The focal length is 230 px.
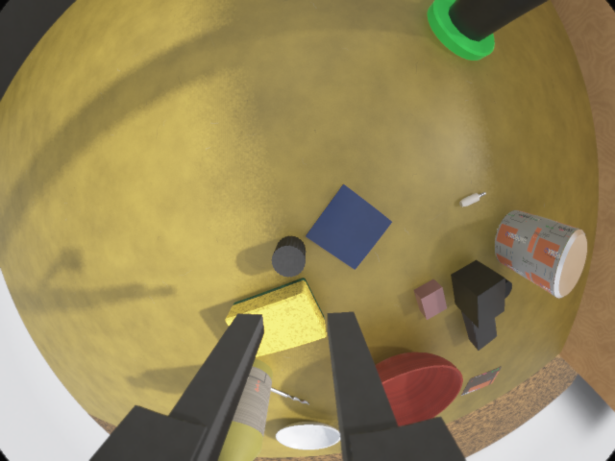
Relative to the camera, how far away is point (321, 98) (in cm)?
19.6

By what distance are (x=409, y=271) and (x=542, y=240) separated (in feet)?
0.507

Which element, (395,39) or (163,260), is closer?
(395,39)

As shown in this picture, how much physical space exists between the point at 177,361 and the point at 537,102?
653mm

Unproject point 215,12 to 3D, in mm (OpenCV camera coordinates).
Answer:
(-102, -244, 166)

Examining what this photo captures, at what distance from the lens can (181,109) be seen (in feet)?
0.642

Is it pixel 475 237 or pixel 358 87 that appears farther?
pixel 475 237

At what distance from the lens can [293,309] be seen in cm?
20.8

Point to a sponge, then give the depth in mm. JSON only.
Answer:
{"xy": [284, 316], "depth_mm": 210}

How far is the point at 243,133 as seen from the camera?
20.4cm

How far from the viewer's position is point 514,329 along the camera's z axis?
0.269 metres

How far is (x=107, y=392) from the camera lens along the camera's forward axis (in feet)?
1.086

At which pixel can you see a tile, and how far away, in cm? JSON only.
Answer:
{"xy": [349, 228], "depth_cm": 22.3}

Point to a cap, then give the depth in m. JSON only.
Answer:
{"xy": [289, 256], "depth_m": 0.200}

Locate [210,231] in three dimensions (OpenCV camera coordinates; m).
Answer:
(-0.099, 0.001, 0.227)

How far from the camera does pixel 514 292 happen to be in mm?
249

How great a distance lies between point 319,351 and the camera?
0.867ft

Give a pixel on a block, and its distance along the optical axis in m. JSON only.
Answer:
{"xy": [430, 299], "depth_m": 0.223}

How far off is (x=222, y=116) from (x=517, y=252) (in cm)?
34.1

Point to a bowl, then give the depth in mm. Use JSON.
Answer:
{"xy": [419, 386], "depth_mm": 271}

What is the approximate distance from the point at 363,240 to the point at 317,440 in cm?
39.7

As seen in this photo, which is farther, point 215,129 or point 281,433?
point 281,433

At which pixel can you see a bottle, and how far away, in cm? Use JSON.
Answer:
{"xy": [249, 417], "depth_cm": 18.3}
